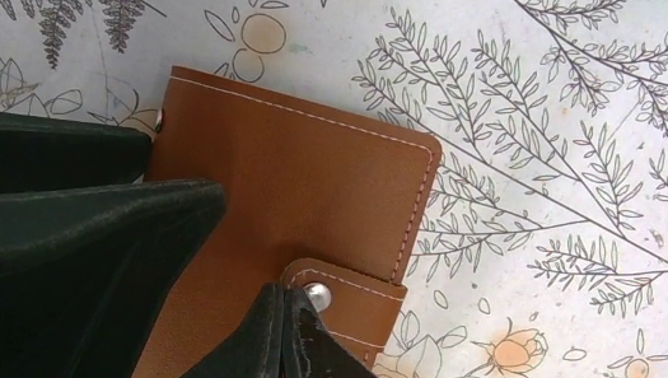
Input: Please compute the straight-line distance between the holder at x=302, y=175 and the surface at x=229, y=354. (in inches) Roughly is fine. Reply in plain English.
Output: As the crow flies, the holder at x=302, y=175 to the surface at x=229, y=354 is 3in.
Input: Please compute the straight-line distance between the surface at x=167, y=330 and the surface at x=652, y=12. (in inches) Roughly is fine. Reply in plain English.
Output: As the crow flies, the surface at x=167, y=330 to the surface at x=652, y=12 is 7in.
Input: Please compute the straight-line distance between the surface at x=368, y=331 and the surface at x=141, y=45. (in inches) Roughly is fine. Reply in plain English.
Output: As the crow flies, the surface at x=368, y=331 to the surface at x=141, y=45 is 4in.
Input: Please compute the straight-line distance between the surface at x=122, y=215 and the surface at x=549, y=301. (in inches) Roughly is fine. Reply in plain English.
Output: As the crow flies, the surface at x=122, y=215 to the surface at x=549, y=301 is 6in.
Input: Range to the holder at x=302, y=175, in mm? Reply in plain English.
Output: In this image, the depth of the holder at x=302, y=175 is roughly 153mm.
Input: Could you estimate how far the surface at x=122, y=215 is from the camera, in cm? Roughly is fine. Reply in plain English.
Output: The surface at x=122, y=215 is at a depth of 10cm.
